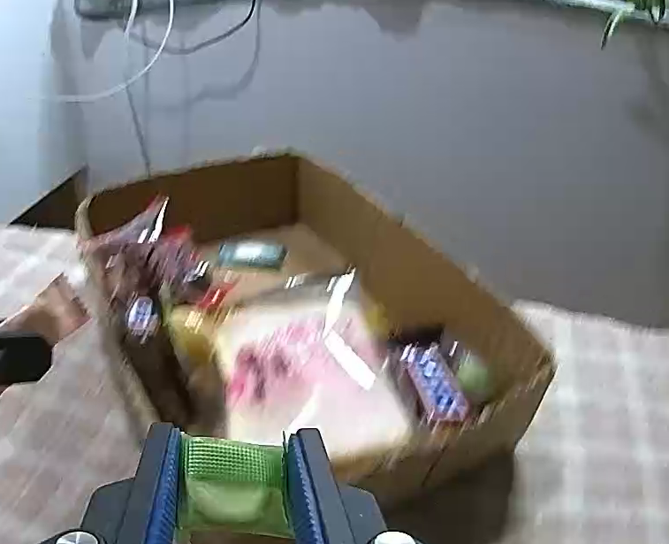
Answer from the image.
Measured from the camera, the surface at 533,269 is 30 inches away.
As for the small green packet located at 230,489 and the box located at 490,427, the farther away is the box.
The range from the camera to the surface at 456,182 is 28 inches.
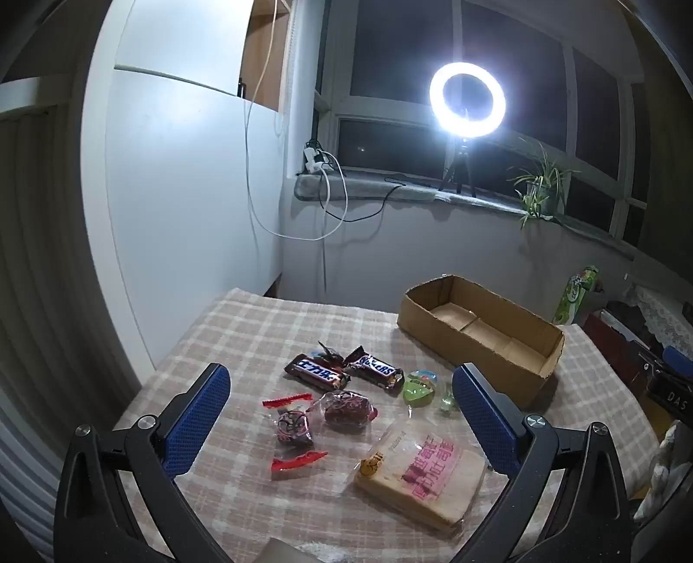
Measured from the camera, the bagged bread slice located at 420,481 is 7 inches away.
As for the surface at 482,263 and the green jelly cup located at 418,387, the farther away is the surface at 482,263.
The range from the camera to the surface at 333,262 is 34 inches.
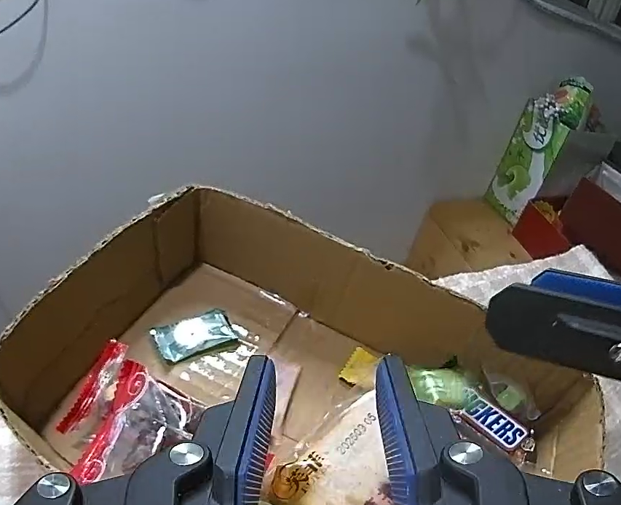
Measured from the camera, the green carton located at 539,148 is 30 inches away.
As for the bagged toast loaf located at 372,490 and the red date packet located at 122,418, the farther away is the bagged toast loaf.
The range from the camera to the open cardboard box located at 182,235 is 10 inches.
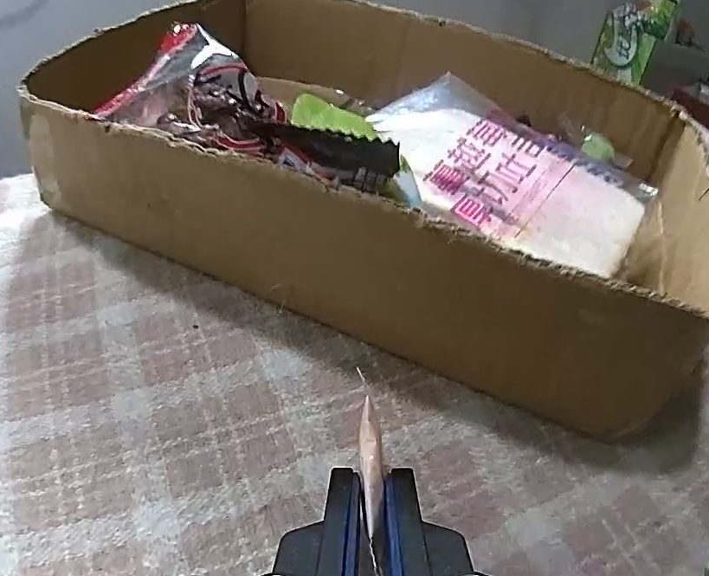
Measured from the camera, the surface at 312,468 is 6 inches away.
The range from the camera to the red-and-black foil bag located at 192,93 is 6 inches.
